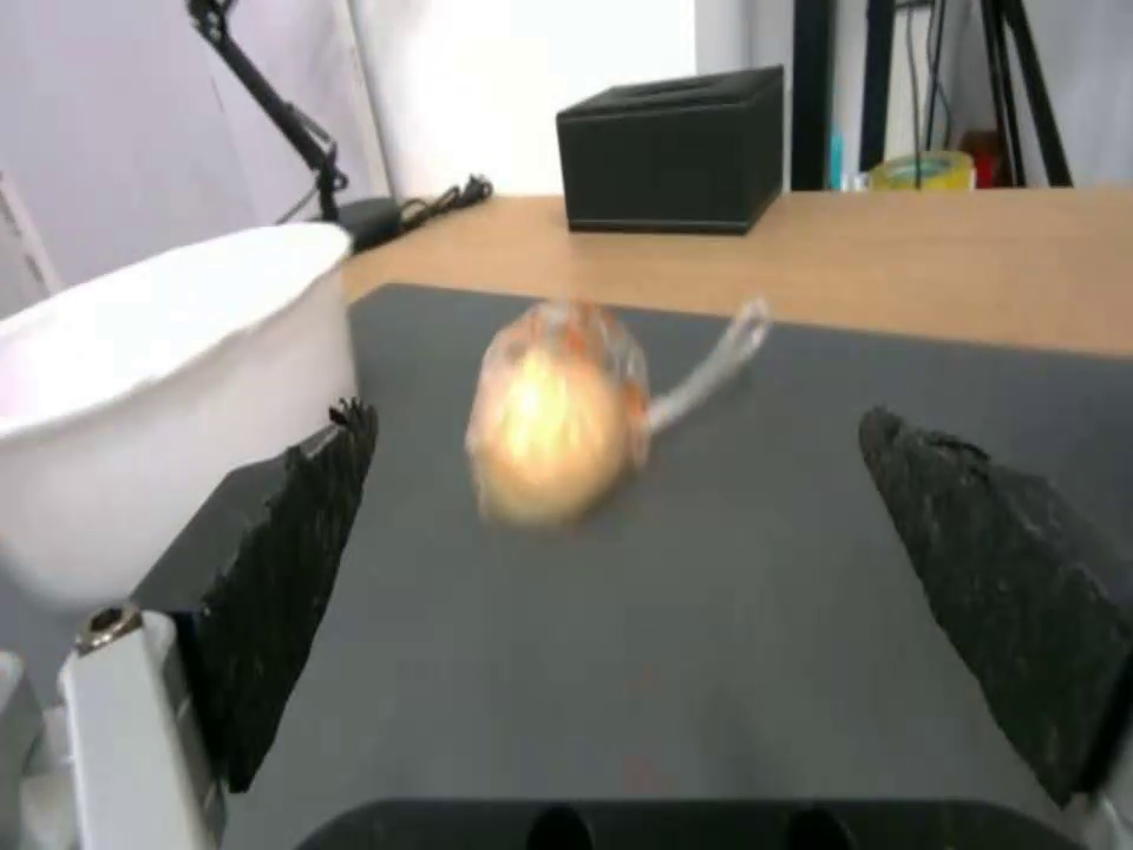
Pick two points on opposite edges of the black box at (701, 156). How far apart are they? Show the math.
Physical size ≈ 22.1 cm
Opposite edges: (563, 172), (781, 147)
Size in the image = √((781 − 563)² + (172 − 147)²) = 219 px
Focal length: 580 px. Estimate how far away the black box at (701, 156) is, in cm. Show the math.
Depth = focal length × physical size ÷ size in the image = 580 × 22.1 ÷ 219 = 58.5 cm
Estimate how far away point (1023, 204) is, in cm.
47.2
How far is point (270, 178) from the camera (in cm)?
108.1
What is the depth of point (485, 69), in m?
0.77
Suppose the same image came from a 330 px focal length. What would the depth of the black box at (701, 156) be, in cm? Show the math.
Depth = focal length × physical size ÷ size in the image = 330 × 22.1 ÷ 219 = 33.3 cm
